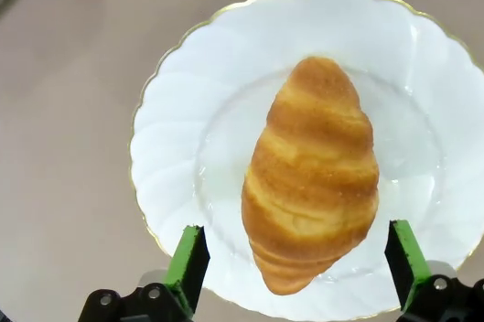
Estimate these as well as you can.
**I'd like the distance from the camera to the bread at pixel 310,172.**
Approximately 5 inches

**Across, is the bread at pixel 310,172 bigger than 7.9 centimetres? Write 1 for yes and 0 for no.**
0

